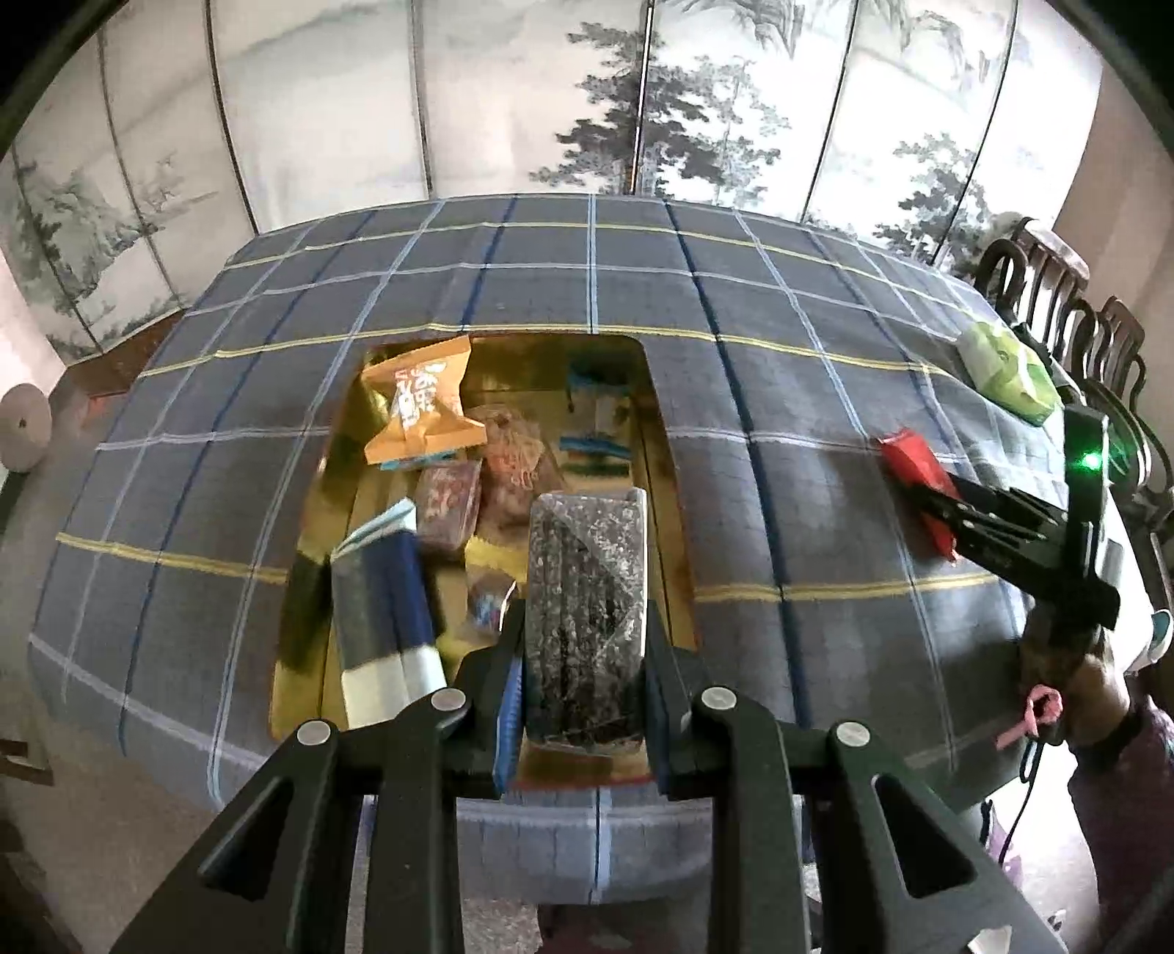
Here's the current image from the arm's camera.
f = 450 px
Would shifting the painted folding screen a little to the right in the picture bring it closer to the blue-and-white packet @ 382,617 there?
No.
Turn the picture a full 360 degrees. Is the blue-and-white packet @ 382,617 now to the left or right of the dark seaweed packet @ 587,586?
Left.
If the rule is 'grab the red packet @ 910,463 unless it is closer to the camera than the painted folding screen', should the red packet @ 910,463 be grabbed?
No.
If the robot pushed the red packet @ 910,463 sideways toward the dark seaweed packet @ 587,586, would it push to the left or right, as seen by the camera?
Left.
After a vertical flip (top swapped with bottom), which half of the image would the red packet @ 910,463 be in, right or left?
Right.
